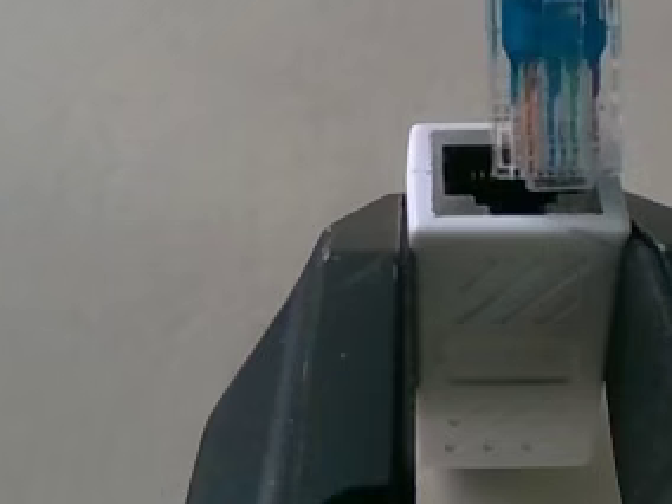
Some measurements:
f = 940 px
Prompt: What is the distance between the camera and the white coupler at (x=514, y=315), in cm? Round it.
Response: 9 centimetres.

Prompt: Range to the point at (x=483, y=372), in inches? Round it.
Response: 4 inches.

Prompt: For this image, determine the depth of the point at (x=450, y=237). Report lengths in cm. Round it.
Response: 8 centimetres.

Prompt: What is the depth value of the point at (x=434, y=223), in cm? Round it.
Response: 8 centimetres.

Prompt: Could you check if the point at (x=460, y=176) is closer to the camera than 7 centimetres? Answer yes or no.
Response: No.

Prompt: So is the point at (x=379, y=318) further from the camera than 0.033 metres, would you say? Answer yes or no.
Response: Yes.

